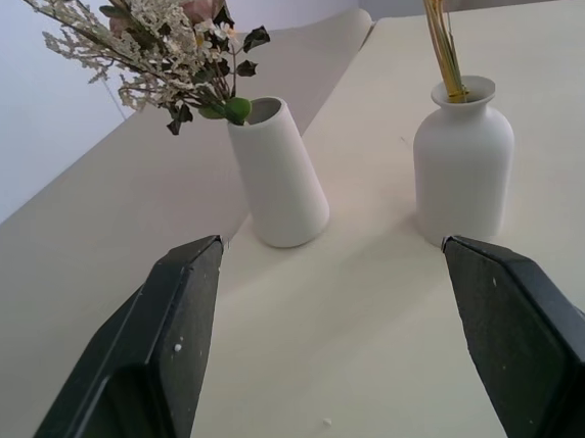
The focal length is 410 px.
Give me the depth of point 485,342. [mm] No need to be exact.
It's 83 mm away.
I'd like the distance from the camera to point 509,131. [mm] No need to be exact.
296 mm.
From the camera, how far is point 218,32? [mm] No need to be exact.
The camera is 269 mm from point 218,32.
